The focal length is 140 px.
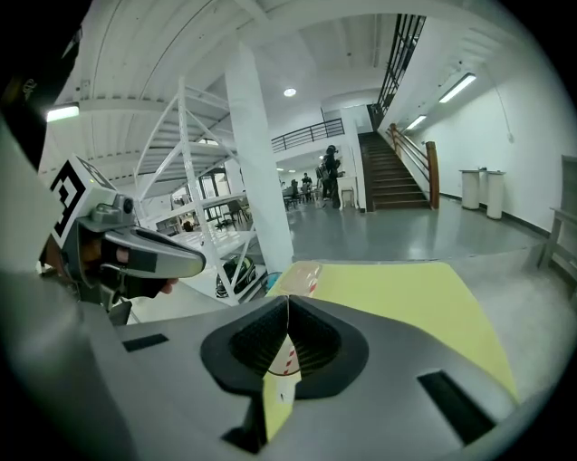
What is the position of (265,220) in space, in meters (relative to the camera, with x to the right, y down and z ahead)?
(-0.198, -0.087, 1.190)

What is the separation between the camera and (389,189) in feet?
8.641

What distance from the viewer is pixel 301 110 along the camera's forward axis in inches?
209.78

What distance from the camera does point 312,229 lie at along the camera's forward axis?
2255 millimetres

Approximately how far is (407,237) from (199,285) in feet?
8.161

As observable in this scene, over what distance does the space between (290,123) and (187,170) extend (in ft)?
22.913

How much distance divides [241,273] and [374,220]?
2.105 metres

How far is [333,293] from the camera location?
39.3cm

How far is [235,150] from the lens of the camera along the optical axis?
1.136 meters

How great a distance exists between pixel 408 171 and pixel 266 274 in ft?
13.073

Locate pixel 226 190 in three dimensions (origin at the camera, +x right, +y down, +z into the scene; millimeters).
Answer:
(-3480, -2256, 7252)

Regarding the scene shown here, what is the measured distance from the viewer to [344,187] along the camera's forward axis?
121.10 inches

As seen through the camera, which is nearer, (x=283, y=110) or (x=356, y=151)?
(x=356, y=151)

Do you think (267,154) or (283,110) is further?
(283,110)

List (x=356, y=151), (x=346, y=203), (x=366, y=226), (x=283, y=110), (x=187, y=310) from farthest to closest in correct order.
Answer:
(x=283, y=110) → (x=346, y=203) → (x=356, y=151) → (x=366, y=226) → (x=187, y=310)

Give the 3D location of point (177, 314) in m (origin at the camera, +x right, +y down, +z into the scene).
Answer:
(-1.278, 0.980, 1.191)

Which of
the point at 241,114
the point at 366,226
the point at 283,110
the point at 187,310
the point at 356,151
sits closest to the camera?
the point at 241,114

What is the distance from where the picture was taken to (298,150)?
604.2 centimetres

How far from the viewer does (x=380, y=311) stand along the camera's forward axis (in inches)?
11.46

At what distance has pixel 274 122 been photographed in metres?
5.837

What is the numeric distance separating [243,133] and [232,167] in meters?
6.849

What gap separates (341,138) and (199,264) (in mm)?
6938

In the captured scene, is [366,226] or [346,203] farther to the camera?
[346,203]
